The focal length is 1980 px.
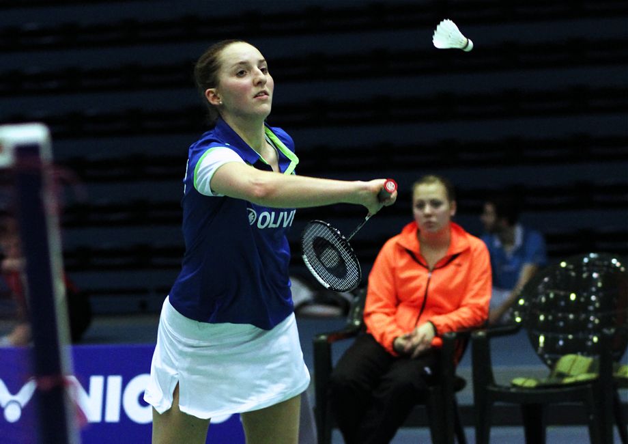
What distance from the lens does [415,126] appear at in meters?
17.5

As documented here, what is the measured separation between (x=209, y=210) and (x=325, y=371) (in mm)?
4166

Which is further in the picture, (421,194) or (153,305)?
(153,305)

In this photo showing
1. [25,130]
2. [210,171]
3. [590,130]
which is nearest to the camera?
[25,130]

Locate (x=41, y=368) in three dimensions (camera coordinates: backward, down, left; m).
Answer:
(-3.37, 0.25, 0.46)

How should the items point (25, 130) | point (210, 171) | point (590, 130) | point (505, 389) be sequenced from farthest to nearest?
point (590, 130)
point (505, 389)
point (210, 171)
point (25, 130)

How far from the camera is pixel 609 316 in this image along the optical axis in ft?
30.4

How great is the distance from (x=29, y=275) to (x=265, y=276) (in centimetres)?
199

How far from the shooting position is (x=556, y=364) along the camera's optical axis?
922cm

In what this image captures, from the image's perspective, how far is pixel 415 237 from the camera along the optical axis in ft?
32.2

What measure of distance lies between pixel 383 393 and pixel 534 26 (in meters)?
8.57

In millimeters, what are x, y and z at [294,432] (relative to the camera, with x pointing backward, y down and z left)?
(-5465, 580, 54)

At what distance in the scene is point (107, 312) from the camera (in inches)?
714

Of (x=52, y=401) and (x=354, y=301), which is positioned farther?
(x=354, y=301)

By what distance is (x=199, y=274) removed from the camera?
5223mm

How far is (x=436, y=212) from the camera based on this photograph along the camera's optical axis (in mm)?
9625

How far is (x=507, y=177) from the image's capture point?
1725cm

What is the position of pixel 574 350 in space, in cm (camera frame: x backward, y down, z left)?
(-931, 61, -123)

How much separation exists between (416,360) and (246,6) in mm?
9360

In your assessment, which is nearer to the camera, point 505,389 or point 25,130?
point 25,130

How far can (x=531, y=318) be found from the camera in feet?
31.0

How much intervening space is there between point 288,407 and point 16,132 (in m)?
2.32

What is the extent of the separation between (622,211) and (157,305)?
4.31 metres
